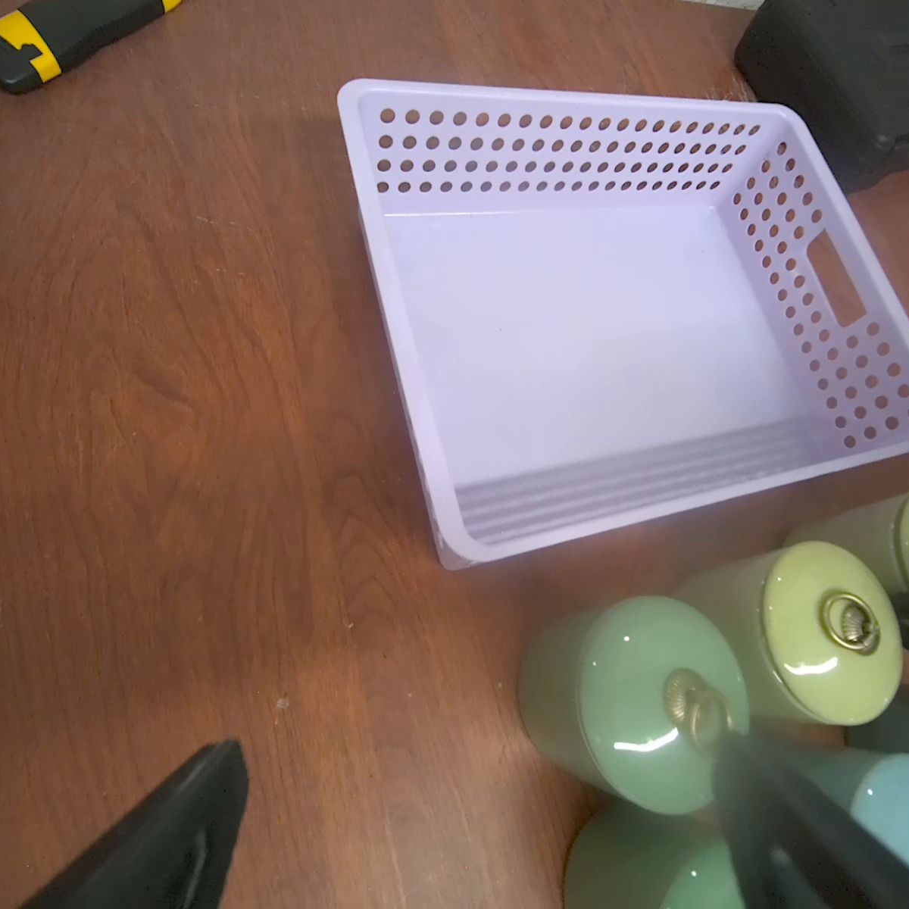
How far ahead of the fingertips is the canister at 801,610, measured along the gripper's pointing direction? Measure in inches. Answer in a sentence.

The approach depth from the fingertips to the canister at 801,610 is about 4.5 inches.

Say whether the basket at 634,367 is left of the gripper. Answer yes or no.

no

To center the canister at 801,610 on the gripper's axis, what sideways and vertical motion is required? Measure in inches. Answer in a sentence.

The in-plane displacement from the gripper axis to the canister at 801,610 amounts to 5.6 inches right and 2.8 inches down.

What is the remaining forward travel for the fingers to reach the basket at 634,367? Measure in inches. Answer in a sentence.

Only counting the approach direction, the basket at 634,367 is forward of the fingertip plane by 11.5 inches.

